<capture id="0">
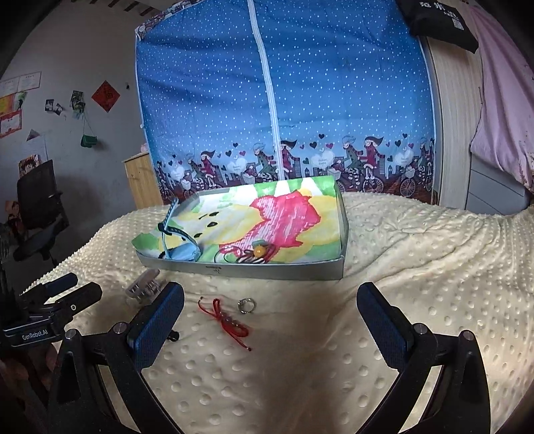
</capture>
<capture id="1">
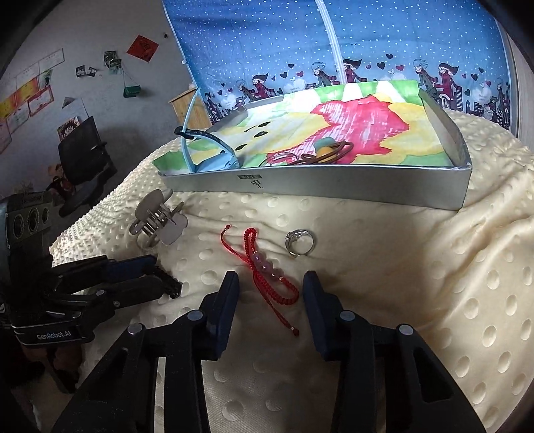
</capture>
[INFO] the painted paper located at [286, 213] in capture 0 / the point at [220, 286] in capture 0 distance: 19.5 cm
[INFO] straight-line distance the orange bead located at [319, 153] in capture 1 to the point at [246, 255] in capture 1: 10.8 cm
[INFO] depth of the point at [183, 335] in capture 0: 19.1 cm
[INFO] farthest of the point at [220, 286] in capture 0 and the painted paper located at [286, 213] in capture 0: the painted paper located at [286, 213] in capture 0
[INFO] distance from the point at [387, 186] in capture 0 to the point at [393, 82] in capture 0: 46.8 cm
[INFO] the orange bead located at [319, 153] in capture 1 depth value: 17.1 cm
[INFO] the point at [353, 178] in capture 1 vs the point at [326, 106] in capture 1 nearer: the point at [353, 178] in capture 1
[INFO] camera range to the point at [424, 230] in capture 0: 25.9 cm
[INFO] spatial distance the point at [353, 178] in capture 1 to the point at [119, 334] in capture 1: 19.5 cm
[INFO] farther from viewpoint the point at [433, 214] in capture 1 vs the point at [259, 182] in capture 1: the point at [259, 182] in capture 1
